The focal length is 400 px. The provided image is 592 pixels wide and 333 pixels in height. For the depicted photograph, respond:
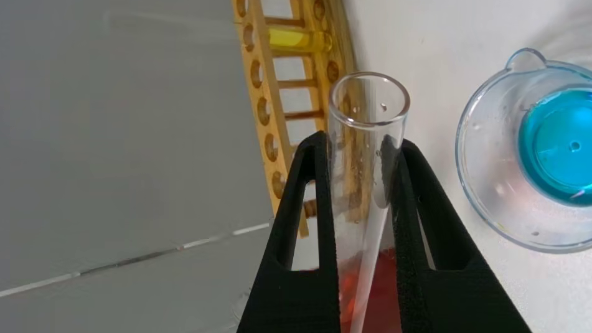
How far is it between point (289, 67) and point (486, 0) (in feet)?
0.821

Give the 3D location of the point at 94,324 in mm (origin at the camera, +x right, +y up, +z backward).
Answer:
(-205, -162, -427)

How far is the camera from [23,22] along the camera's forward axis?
431 millimetres

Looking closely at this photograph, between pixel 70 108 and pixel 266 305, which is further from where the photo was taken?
pixel 70 108

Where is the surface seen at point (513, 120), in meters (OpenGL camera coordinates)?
(0.125, 0.026, -0.221)

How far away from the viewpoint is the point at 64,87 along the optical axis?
1.444 feet

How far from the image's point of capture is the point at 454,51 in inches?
9.97

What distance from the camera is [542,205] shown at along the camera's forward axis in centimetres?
21.4

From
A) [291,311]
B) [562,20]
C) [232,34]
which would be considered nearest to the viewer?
[291,311]

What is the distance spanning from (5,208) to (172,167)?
160 mm

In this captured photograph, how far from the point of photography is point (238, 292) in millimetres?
497

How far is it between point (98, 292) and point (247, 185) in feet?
0.652

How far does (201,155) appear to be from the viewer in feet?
1.623

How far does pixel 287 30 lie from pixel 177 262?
0.292 meters

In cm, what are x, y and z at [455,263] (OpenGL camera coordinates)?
(3.5, -2.1, -8.6)

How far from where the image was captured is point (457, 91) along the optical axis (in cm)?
25.6

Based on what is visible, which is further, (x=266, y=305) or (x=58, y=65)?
(x=58, y=65)

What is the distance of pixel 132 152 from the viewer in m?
0.462

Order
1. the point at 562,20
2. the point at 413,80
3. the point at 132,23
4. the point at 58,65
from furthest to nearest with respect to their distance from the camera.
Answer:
the point at 132,23 > the point at 58,65 > the point at 413,80 > the point at 562,20

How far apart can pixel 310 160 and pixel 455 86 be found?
17.4cm

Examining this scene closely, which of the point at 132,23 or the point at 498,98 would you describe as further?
the point at 132,23

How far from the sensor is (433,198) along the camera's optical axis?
102 millimetres

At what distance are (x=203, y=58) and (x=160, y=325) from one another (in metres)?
0.317
